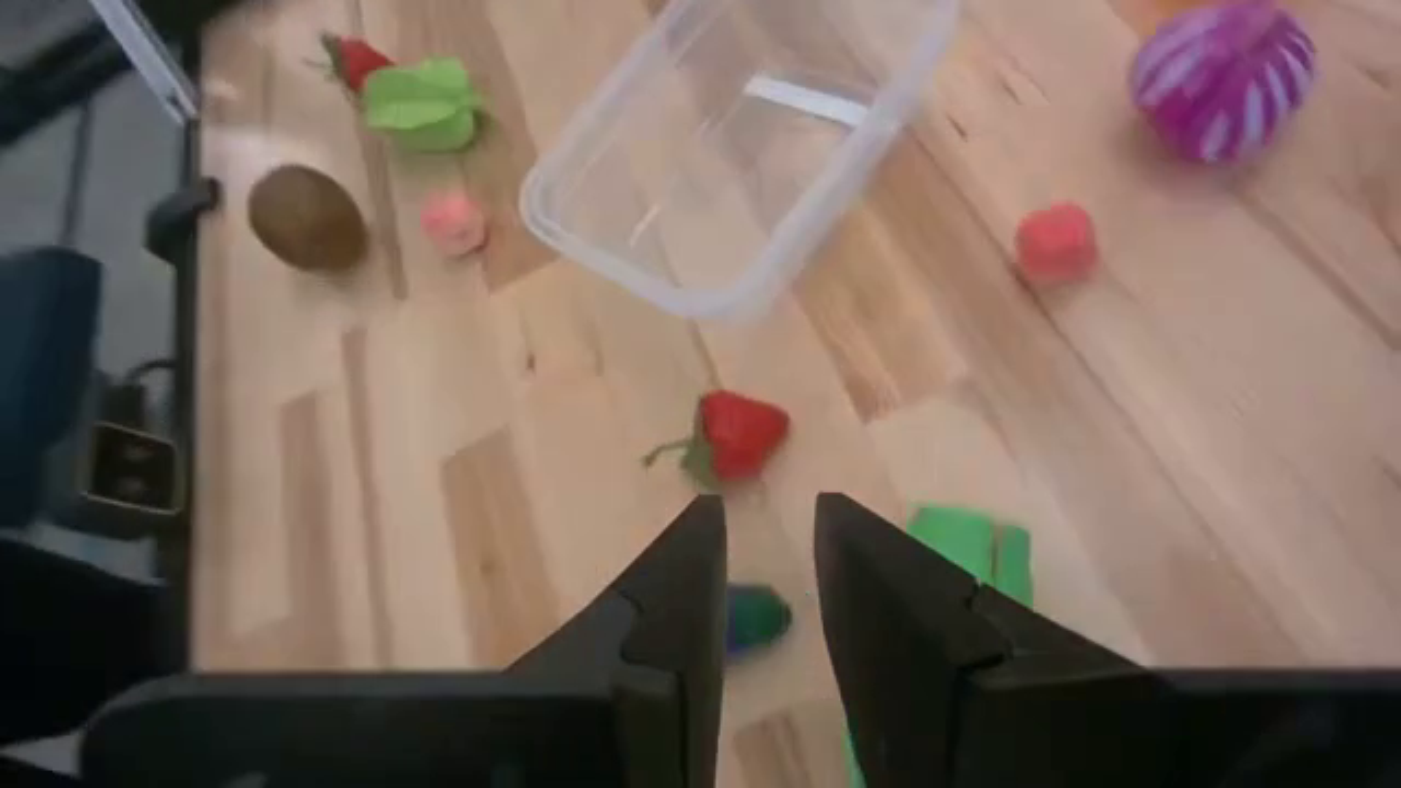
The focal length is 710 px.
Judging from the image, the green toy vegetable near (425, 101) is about 6 cm long.
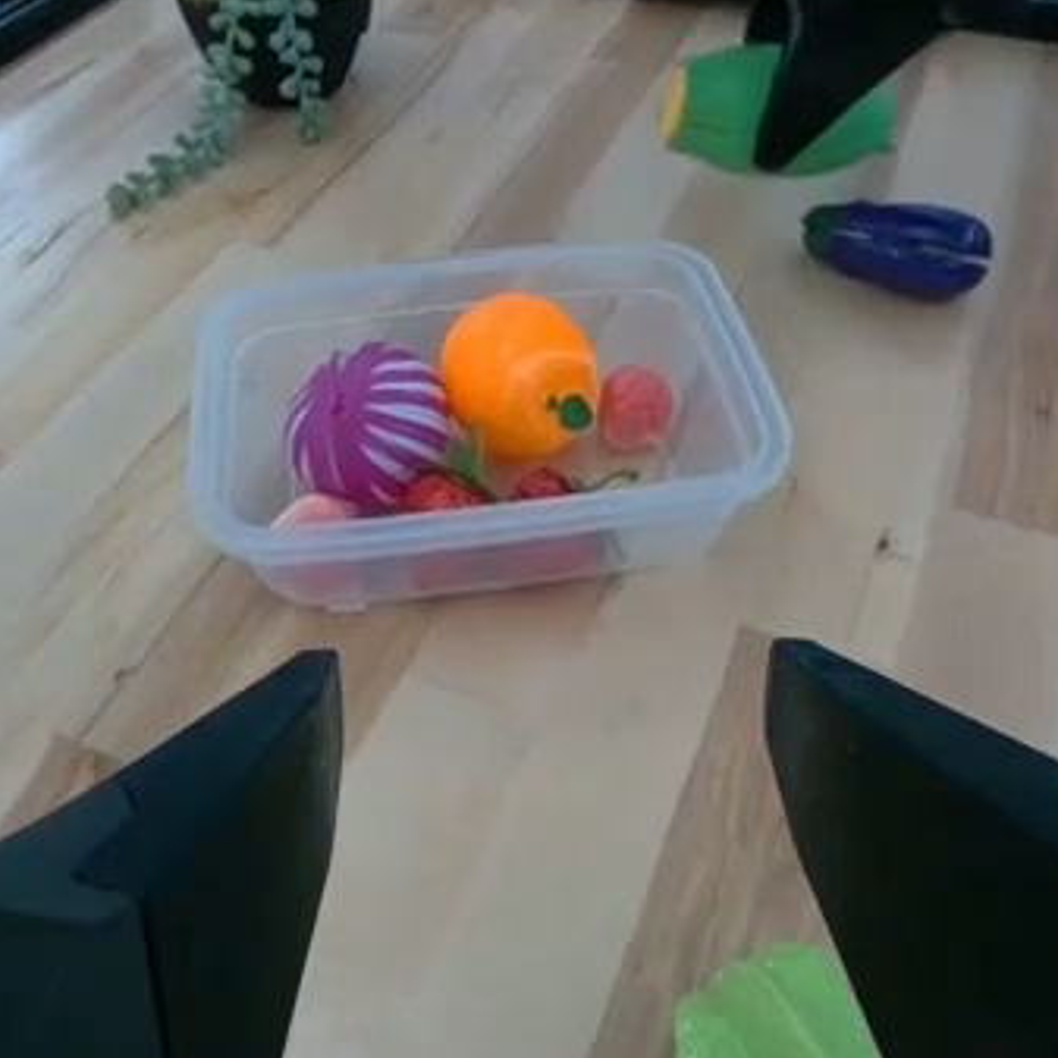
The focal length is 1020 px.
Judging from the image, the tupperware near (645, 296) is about 17 cm long.
